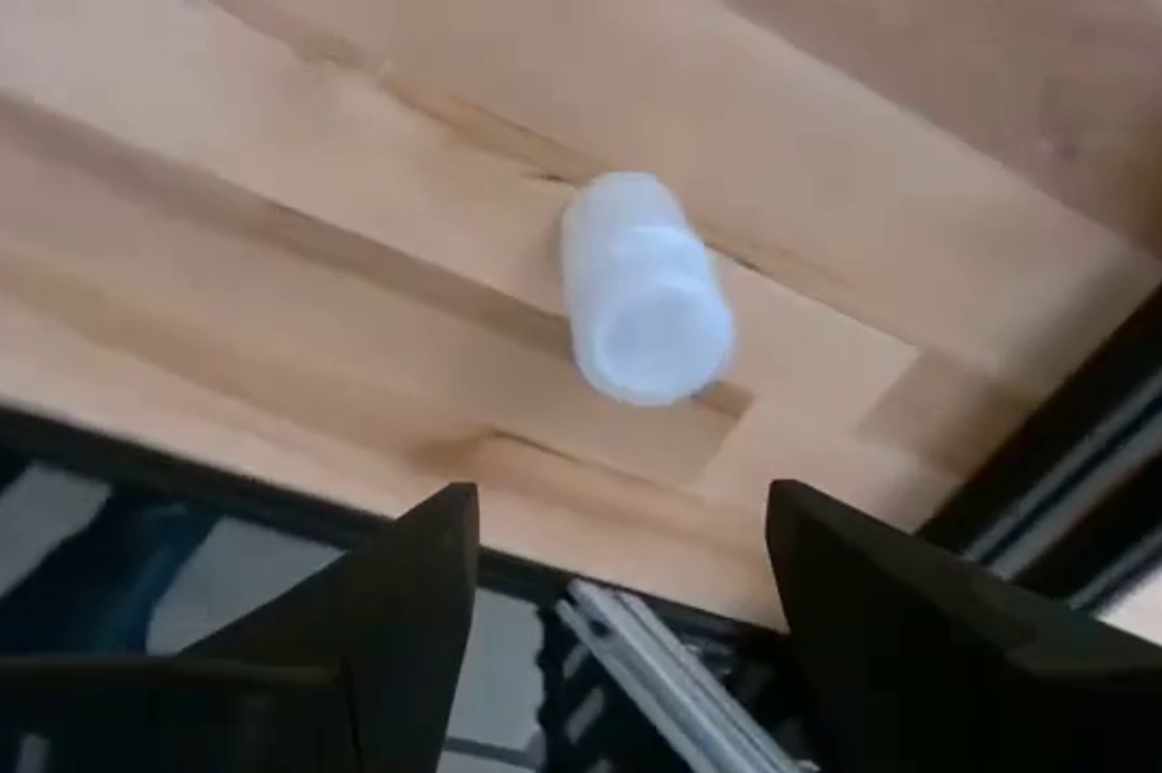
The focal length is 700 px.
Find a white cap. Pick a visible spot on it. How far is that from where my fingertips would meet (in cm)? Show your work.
Where the fingertips would meet: at (637, 505), depth ~ 10.9 cm
White cap: at (646, 301), depth ~ 12.8 cm
Ahead = object depth - fingertip depth = 12.8 - 10.9 = 1.9 cm
Right of the fingertips ~ 0.3 cm
Down from the fingertips ~ -3.4 cm
Straight-line distance = sqrt(ahead**2 + right**2 + down**2) = sqrt(1.9**2 + 0.3**2 + (-3.4)**2) = 3.9 cm
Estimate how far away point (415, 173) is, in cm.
17.1
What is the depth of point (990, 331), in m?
0.193
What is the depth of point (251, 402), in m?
0.209
